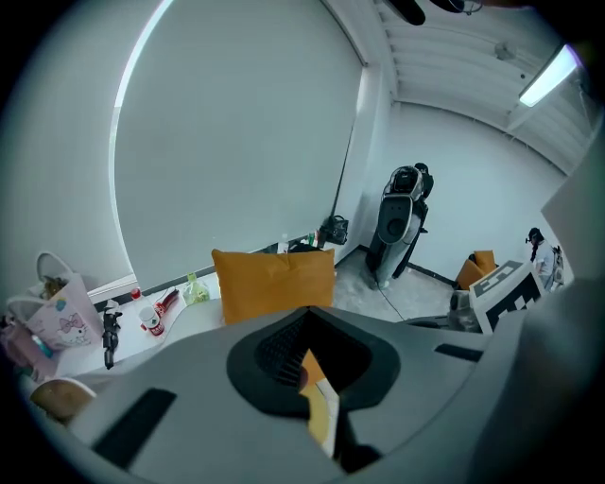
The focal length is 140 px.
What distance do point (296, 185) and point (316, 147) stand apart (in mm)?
346

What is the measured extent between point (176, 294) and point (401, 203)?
1639 mm

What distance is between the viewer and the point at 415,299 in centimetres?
137.6

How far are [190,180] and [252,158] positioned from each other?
1.002 ft

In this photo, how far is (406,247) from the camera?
46.41 inches

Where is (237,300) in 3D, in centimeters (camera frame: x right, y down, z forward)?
(-17.3, 16.1, 33.3)

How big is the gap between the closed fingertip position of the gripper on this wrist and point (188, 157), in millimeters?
619

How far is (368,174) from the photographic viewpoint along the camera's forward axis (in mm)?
1489

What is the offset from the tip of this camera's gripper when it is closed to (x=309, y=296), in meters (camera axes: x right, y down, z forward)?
(0.007, 0.123, 0.302)

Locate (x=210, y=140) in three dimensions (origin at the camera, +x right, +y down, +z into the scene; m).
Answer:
(-0.364, -0.378, 0.428)

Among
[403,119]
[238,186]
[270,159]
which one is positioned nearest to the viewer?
[238,186]

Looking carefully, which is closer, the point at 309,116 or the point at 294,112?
the point at 294,112

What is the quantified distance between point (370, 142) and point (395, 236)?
3.302ft

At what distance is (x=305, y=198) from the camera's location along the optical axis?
1.107 meters

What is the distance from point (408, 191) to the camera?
106.9cm

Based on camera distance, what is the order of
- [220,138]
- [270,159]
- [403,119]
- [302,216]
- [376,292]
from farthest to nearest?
1. [403,119]
2. [376,292]
3. [302,216]
4. [270,159]
5. [220,138]

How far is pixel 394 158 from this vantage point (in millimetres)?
1860

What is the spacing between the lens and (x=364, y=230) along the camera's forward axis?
7.889 feet

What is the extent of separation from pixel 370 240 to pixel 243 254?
2389mm

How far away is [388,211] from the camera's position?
3.897 ft

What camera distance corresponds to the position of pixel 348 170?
146.5 centimetres

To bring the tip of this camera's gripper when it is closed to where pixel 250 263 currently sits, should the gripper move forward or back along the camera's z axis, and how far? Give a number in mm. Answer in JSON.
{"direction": "forward", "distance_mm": 263}

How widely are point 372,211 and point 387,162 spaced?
84.3 cm

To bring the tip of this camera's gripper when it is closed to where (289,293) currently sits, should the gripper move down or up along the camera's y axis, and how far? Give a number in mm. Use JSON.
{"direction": "down", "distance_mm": 102}

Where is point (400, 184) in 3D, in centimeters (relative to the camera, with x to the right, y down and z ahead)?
(90.9, -50.8, 116.5)

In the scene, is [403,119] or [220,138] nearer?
[220,138]

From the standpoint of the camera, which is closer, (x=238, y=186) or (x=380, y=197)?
(x=238, y=186)
